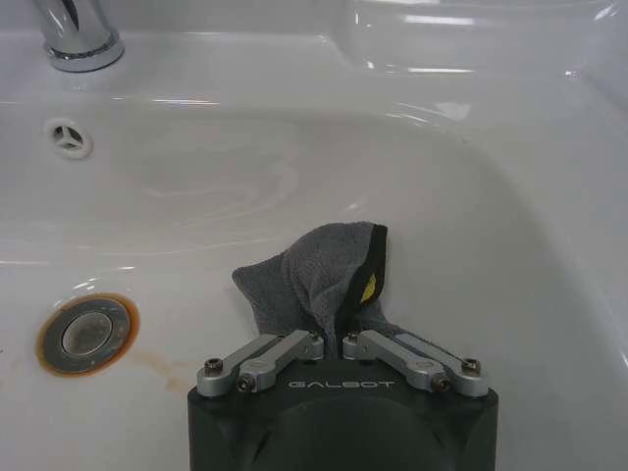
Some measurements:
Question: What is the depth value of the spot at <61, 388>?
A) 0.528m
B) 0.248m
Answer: B

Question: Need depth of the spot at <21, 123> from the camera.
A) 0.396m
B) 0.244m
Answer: B

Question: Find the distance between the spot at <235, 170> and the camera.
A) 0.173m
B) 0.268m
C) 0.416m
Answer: B

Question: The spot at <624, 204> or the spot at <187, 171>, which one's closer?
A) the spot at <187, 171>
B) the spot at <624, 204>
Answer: B

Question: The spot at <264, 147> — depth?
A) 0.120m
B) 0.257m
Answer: B

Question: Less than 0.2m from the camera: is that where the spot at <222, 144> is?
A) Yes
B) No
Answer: B

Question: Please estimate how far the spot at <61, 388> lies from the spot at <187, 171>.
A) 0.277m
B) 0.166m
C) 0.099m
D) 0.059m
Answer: B

